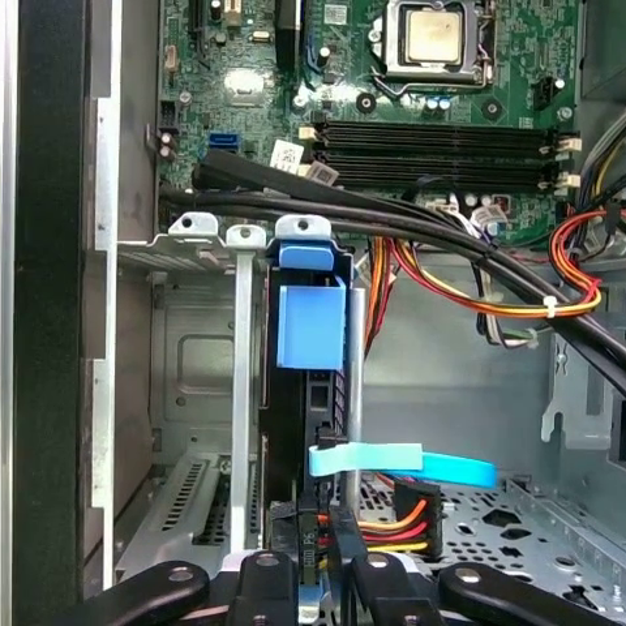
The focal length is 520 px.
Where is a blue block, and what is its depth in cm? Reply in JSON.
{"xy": [313, 312], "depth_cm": 16.3}
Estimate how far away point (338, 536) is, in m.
0.13
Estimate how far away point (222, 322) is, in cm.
31.5
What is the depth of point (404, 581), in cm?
10.0
